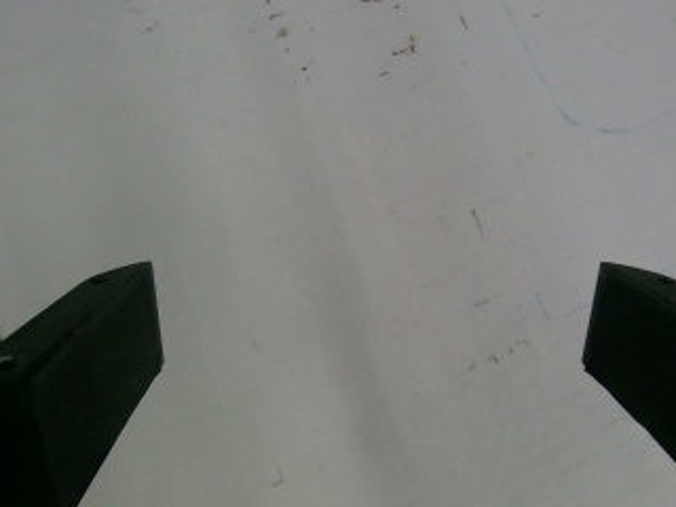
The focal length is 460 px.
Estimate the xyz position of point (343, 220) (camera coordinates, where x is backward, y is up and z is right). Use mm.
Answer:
(-226, 16, 3)

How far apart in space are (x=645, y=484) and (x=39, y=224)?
316 millimetres

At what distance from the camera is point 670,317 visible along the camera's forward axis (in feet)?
0.248

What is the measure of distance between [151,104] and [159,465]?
175 mm

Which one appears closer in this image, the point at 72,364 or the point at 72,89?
the point at 72,364

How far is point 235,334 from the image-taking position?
219mm

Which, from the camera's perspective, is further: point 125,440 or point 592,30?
point 592,30

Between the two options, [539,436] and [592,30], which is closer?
[539,436]

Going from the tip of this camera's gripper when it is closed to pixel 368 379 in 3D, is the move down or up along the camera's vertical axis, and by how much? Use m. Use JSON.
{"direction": "down", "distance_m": 0.053}

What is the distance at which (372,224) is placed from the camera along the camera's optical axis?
0.742 feet

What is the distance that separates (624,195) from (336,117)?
0.150 m

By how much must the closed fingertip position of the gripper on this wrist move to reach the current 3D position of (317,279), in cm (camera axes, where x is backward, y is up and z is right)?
(-11.0, -0.6, -1.7)

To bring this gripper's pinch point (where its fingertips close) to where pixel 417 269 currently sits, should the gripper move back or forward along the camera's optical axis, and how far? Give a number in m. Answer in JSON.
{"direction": "forward", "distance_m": 0.112}

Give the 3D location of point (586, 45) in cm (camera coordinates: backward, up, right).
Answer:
(-23.9, 10.8, 12.9)

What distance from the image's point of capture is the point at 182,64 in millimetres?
232

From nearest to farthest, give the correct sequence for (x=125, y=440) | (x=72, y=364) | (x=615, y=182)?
(x=72, y=364)
(x=125, y=440)
(x=615, y=182)

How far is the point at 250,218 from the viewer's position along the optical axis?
0.737 ft

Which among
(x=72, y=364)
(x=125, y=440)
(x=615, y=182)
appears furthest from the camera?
(x=615, y=182)

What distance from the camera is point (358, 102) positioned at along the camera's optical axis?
232 millimetres

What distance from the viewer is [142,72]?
0.231 metres

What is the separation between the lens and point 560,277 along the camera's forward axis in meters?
0.226

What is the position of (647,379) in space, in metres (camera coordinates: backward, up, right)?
(-0.082, -0.022, 0.055)

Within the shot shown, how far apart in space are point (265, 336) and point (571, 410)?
0.493ft

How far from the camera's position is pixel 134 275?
0.085 meters

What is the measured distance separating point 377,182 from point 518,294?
0.088m

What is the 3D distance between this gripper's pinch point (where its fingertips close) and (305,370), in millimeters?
118

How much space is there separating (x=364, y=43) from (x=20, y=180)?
0.611ft
